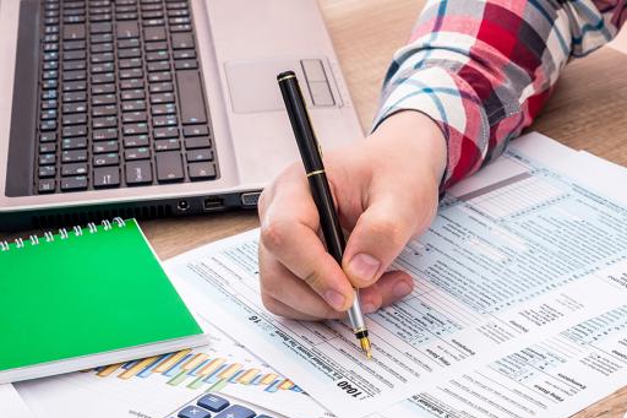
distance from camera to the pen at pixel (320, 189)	76 cm
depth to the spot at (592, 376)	73 cm
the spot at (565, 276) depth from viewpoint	79 cm
